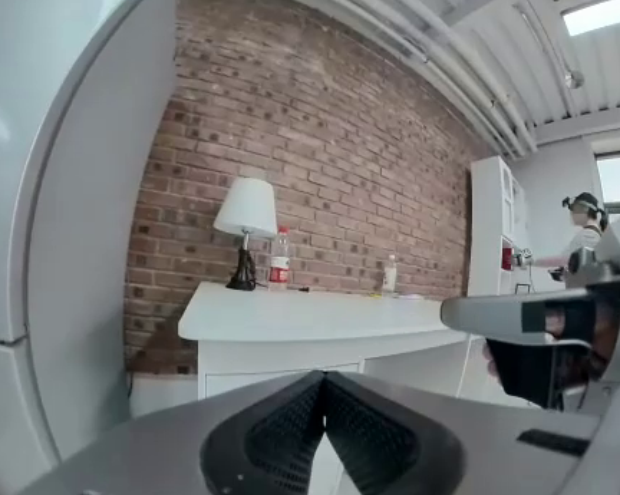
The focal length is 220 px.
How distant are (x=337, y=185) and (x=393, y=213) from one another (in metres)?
0.396

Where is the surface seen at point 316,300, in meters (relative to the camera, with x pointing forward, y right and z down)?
(0.677, 0.020, 0.170)

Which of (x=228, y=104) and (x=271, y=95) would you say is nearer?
(x=228, y=104)

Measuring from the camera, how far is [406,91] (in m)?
1.346

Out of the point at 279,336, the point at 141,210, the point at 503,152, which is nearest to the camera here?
the point at 279,336

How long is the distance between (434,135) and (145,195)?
6.054 ft

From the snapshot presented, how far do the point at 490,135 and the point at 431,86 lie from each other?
1.075 meters

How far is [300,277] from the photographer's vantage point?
95.2 centimetres

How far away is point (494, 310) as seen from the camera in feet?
0.375

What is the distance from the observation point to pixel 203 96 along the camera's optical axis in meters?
0.789

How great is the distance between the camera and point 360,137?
1.128m

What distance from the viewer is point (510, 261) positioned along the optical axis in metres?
1.327

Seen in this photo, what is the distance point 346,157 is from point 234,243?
27.78 inches

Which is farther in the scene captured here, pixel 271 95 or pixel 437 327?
pixel 271 95

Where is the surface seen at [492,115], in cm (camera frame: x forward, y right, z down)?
(157.0, 175.5, -133.1)

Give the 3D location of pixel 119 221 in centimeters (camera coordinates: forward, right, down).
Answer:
(52.8, -56.2, -8.7)

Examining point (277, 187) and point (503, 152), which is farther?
point (503, 152)

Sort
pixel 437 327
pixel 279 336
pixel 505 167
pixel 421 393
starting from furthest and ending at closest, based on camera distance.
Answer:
1. pixel 505 167
2. pixel 437 327
3. pixel 279 336
4. pixel 421 393

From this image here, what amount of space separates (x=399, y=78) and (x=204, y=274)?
1805 millimetres

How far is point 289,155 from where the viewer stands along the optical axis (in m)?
0.948

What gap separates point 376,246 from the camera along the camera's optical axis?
114.5cm

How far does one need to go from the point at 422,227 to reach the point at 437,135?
2.624 ft

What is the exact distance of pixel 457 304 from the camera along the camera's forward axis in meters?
0.140
